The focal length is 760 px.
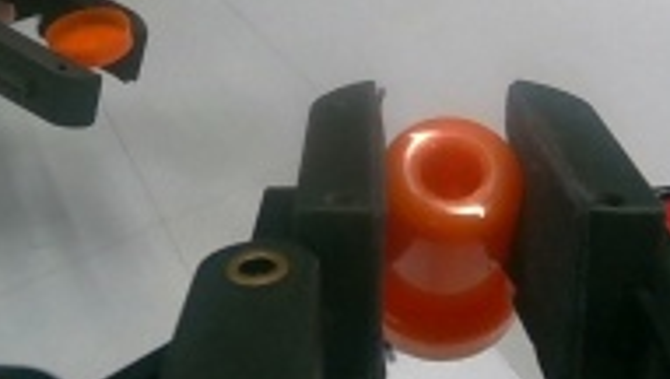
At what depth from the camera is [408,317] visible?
9.8 centimetres

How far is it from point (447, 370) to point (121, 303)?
12.4cm

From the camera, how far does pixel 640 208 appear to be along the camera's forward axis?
0.236 feet

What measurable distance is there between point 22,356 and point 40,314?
1.9cm

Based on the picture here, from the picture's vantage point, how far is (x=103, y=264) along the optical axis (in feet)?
1.002

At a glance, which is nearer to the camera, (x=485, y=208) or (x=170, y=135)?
(x=485, y=208)

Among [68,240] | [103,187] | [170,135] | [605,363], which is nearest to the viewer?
[605,363]

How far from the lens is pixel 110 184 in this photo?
1.137ft

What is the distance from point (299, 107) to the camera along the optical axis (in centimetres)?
36.6

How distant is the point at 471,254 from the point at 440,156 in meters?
0.013

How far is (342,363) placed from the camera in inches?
3.10

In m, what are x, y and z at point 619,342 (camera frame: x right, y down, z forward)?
(0.028, 0.015, 0.076)

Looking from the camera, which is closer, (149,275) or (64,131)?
(149,275)

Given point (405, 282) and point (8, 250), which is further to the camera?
point (8, 250)

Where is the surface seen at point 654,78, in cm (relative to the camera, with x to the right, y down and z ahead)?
(14.4, -5.0, 33.2)

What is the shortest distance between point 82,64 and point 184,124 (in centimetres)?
13.4

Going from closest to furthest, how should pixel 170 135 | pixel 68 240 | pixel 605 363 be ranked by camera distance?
pixel 605 363 → pixel 68 240 → pixel 170 135

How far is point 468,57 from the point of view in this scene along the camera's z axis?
1.228ft

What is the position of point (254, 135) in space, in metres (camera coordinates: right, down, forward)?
(-0.037, -0.026, 0.356)

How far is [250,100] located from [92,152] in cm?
7.8

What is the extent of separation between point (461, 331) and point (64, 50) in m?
0.186

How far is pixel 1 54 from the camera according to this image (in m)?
0.232

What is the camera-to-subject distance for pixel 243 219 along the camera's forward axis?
312mm
